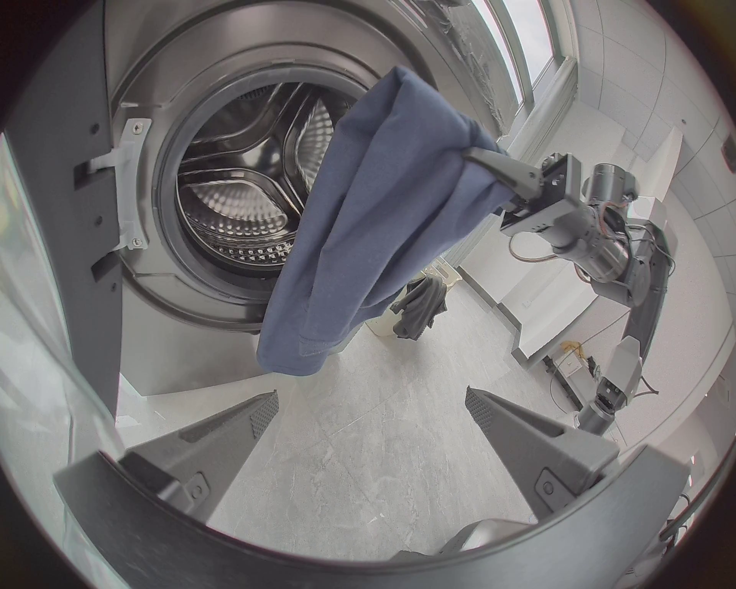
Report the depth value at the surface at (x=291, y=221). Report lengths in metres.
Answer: ~0.535 m
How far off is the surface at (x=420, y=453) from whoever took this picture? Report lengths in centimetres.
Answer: ~52.5 cm
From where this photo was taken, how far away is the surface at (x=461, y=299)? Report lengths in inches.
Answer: ~70.0 in
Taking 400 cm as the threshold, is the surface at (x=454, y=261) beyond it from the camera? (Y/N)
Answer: N
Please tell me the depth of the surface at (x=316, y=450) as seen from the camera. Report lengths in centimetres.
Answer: ~41.1 cm
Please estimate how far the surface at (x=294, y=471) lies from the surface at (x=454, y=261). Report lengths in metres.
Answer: ~2.236 m
